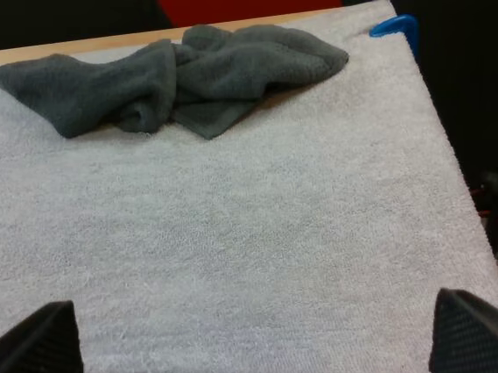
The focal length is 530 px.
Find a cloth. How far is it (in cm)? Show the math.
Location: (227, 70)
Opposite edges: (41, 114), (346, 53)
Apparent span = √((346 − 41)² + (114 − 53)²) = 311 px
Physical span ≈ 33.1 cm
Distance from the camera = focal length × physical span / apparent span = 530 × 33.1 / 311 = 56.4 cm
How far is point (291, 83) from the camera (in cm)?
54.2
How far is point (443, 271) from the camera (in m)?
0.38
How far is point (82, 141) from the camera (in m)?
0.55
